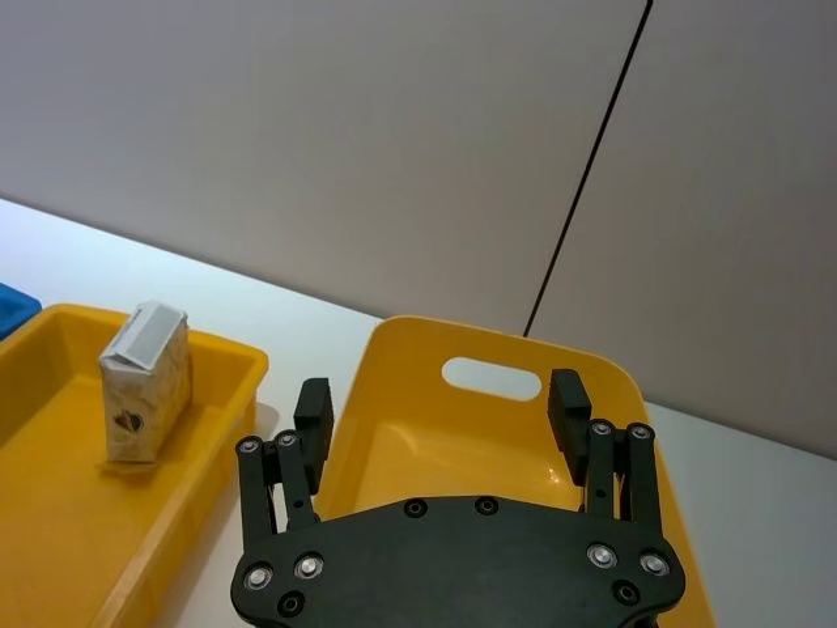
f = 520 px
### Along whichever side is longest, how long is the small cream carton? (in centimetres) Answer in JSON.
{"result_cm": 11.6}

